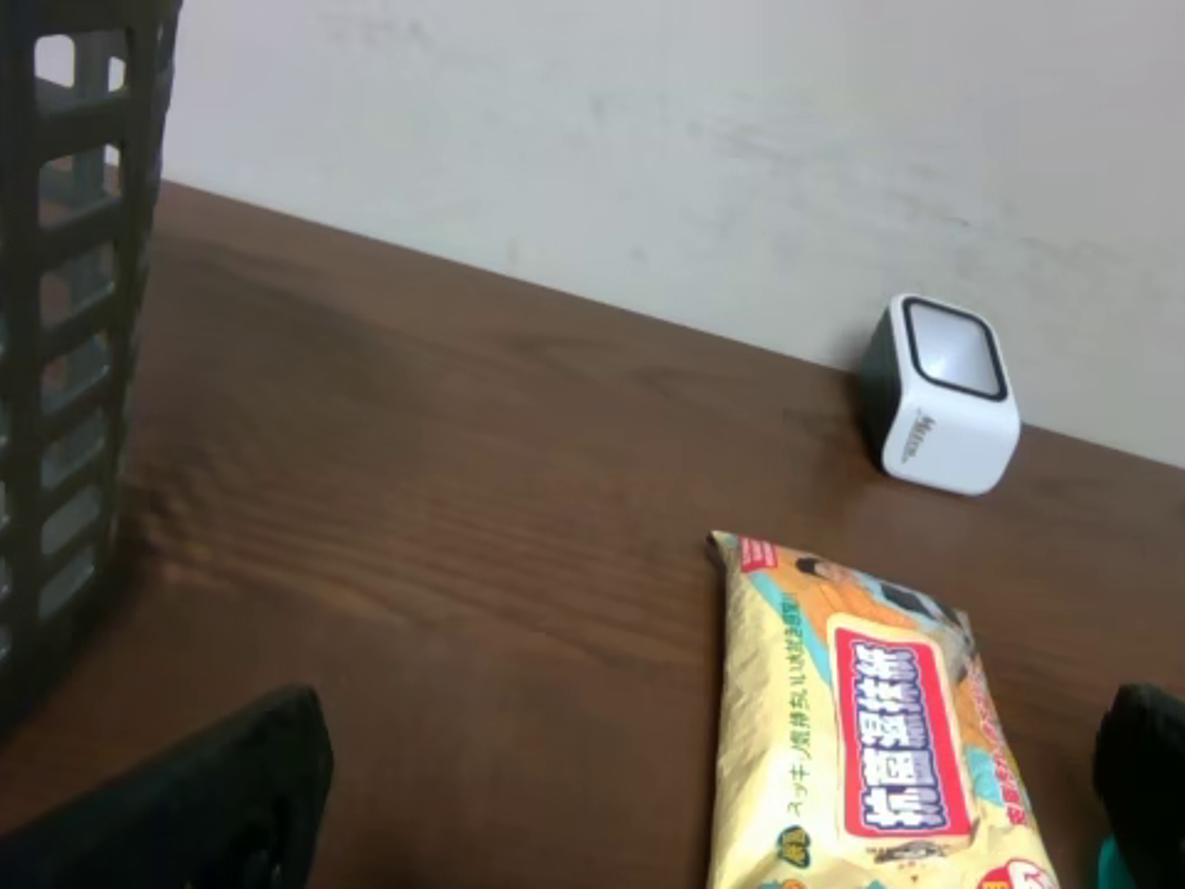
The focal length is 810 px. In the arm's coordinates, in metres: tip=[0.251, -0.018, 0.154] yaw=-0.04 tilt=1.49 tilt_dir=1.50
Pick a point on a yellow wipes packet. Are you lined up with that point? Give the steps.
Yellow wipes packet: pixel (870, 798)
Spot straight below the gripper: below the picture
Gap right in the picture ≈ 0.105 m
Gap up in the picture ≈ 0.103 m
Picture right, in the arm's axes = (cos(yaw), sin(yaw)) = (cos(-0.04), sin(-0.04)) = (0.999, -0.040)
Picture up, in the arm's axes = (-sin(yaw), cos(yaw)) = (0.040, 0.999)
Move = gap right × picture right + gap up × picture up = 0.105 × (0.999, -0.040) + 0.103 × (0.040, 0.999) = (0.109, 0.099) m
New position = tip + move = (0.251, -0.018) + (0.109, 0.099) = (0.360, 0.081) m
Length of the move = √(0.109² + 0.099²) = 0.147 m
Lined up (within 0.02 m)? 0.147 ≥ 0.02, so no
